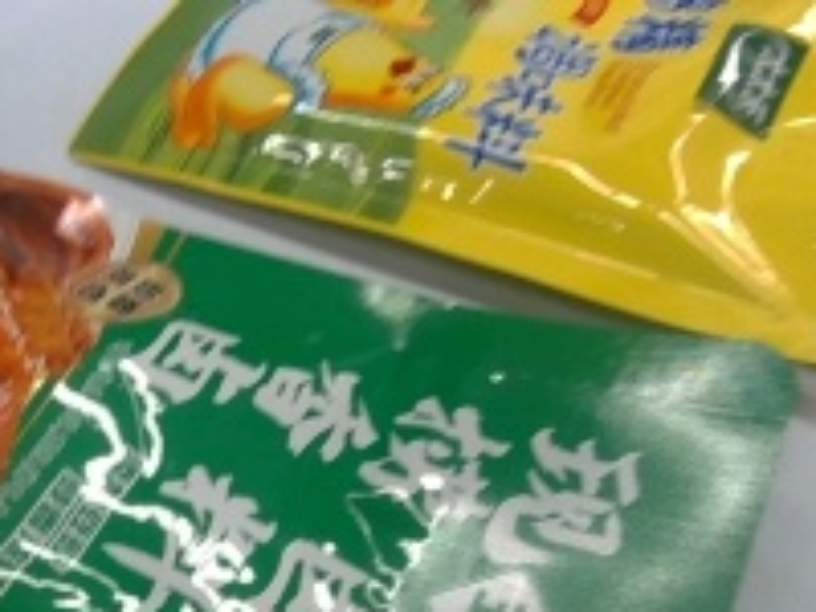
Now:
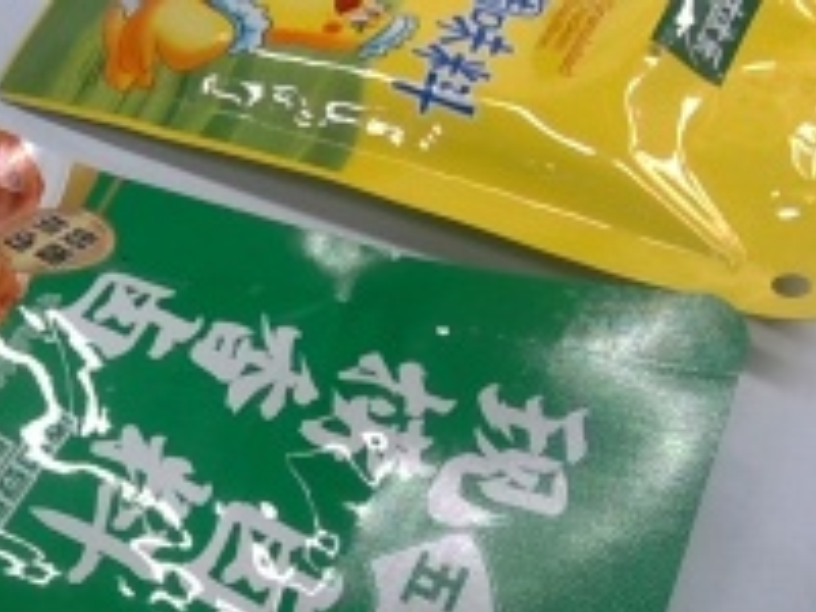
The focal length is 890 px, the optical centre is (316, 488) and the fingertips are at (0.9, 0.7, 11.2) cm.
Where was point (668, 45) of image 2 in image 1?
[713, 102]
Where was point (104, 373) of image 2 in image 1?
[171, 417]
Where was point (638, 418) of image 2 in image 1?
[689, 461]
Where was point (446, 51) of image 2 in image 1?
[497, 110]
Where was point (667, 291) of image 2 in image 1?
[715, 339]
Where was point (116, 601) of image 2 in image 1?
out of view
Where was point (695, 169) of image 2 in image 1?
[743, 220]
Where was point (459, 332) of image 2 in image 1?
[512, 378]
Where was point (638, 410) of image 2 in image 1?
[689, 453]
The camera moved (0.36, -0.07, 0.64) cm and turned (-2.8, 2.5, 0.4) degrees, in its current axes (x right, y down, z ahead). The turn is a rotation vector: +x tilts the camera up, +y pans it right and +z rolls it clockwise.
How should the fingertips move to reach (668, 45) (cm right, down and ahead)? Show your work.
Same point in image 1: (713, 102)
Lens distortion: small, but the shift is too small to rely on once the turn is undone
Depth ≈ 19.4 cm
Right of the camera = (x - centre x) * depth / focal length = (668 - 316) * 19.4 / 890 = 7.7 cm
Down from the camera = (y - centre y) * depth / focal length = (45 - 488) * 19.4 / 890 = -9.7 cm
From the fingertips = (right, down, depth) - fingertips = (7.7, -9.7, 19.4) - (0.9, 0.7, 11.2) = (6.8, -10.4, 8.2) cm
Would closing now pinch that exact spot? no
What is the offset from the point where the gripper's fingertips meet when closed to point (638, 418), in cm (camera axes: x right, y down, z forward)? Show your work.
Same point in image 1: (689, 461)
Lens distortion: small
Without the rotation = (689, 461) rotated by (2.8, -2.5, -0.4) degrees = (645, 416)
Shift in x = 645 - 638 = 7 px, too small to triangulate
Depth ≈ 14.7 cm
Right of the camera = (x - centre x) * depth / focal length = (638 - 316) * 14.7 / 890 = 5.3 cm
Down from the camera = (y - centre y) * depth / focal length = (418 - 488) * 14.7 / 890 = -1.2 cm
From the fingertips = (right, down, depth) - fingertips = (5.3, -1.2, 14.7) - (0.9, 0.7, 11.2) = (4.4, -1.9, 3.5) cm
Would closing now pinch that exact spot? no
